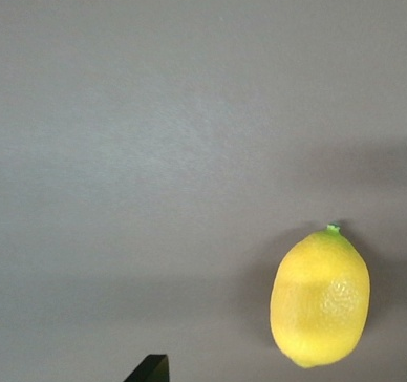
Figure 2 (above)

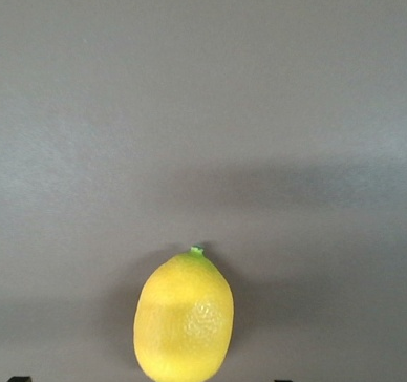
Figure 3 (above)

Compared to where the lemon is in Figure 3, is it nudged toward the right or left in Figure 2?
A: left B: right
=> B
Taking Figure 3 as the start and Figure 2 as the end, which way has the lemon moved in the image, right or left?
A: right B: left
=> A
